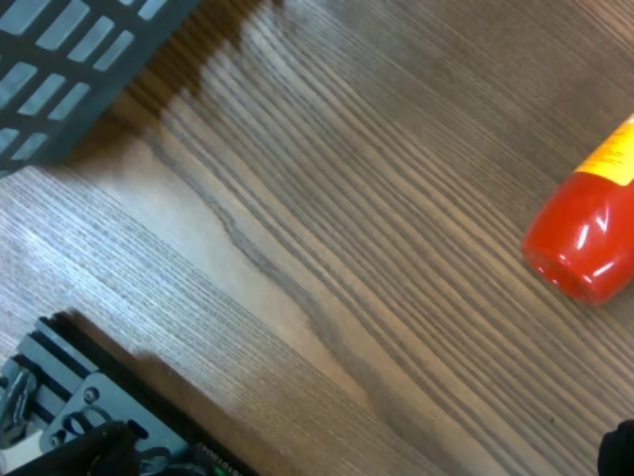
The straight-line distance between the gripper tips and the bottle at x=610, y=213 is 8 inches.
